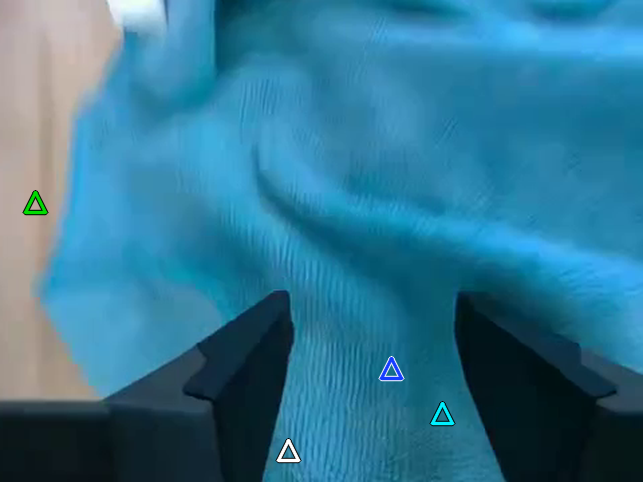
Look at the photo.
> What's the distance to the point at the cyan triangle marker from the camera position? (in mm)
In camera coordinates, the point at the cyan triangle marker has a depth of 114 millimetres.
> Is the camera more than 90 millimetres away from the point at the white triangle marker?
yes
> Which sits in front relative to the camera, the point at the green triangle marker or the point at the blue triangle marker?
When the point at the green triangle marker and the point at the blue triangle marker are compared by distance to the camera, the closer is the point at the blue triangle marker.
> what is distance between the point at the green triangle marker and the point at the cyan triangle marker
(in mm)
The distance of the point at the green triangle marker from the point at the cyan triangle marker is about 205 millimetres.
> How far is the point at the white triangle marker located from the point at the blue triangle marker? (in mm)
The point at the white triangle marker and the point at the blue triangle marker sit about 35 millimetres from each other.
